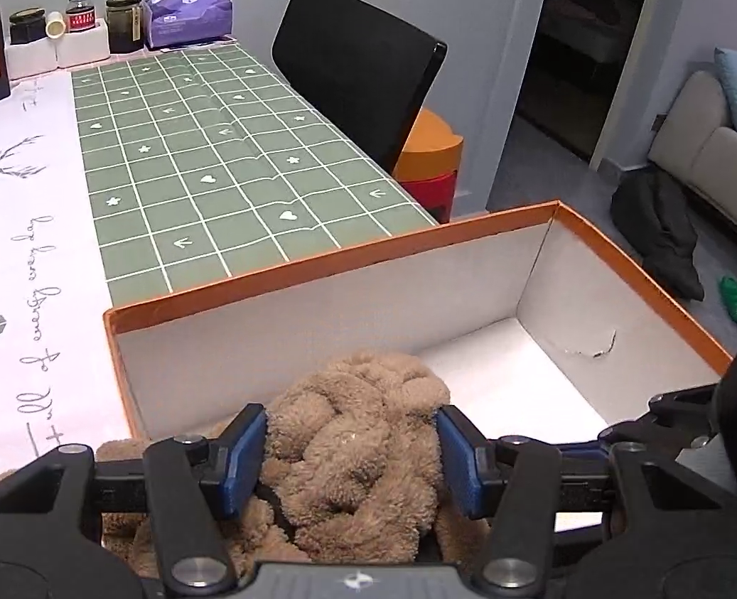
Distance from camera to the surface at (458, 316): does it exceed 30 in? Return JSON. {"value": false}
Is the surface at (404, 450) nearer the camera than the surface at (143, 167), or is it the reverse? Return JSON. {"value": "surface at (404, 450)"}
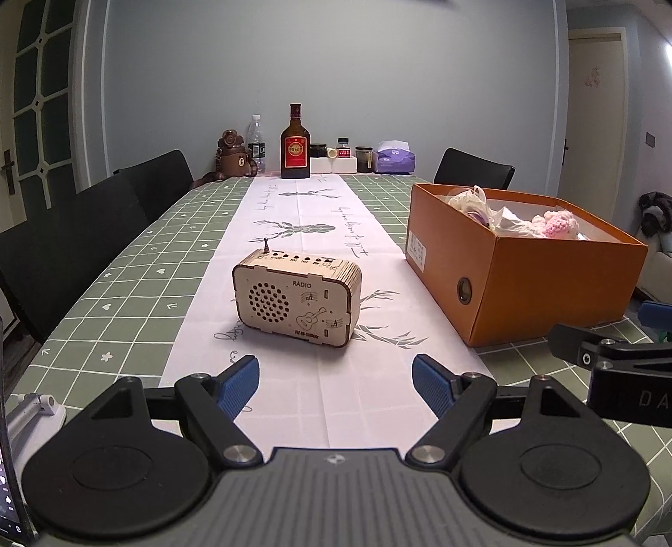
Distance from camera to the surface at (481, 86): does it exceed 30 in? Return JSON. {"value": true}
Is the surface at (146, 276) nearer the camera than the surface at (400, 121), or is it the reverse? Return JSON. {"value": "surface at (146, 276)"}
